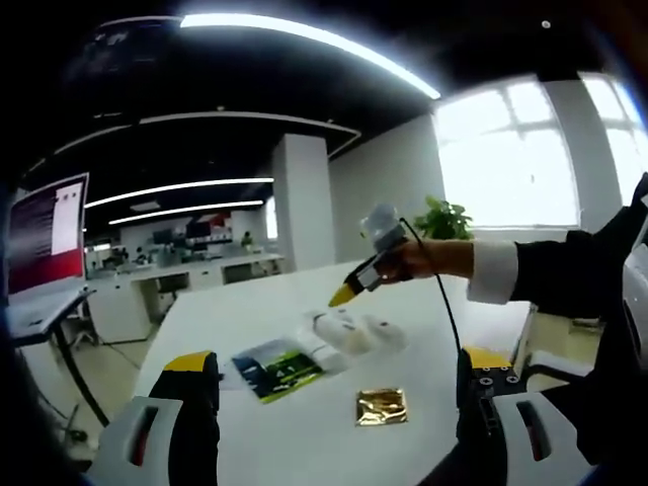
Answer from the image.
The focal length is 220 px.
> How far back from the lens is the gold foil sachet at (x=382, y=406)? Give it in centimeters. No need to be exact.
21 cm
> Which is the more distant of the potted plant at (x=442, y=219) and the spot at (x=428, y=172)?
the spot at (x=428, y=172)
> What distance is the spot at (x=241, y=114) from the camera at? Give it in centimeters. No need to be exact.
216 cm
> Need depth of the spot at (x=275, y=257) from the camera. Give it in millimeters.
2810 mm
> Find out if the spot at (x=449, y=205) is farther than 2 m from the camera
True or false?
false
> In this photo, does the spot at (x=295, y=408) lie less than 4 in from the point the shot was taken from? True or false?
false
